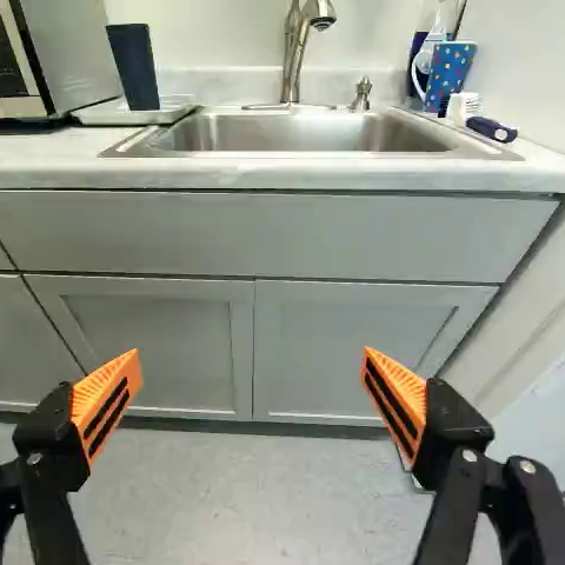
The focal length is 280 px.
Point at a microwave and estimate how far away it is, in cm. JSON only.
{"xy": [17, 40], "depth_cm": 45.4}
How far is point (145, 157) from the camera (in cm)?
42.0
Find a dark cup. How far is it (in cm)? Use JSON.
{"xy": [128, 40], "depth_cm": 56.3}
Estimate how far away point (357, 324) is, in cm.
58.8
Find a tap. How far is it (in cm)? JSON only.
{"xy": [323, 18], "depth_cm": 63.0}
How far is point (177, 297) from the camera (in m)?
0.561
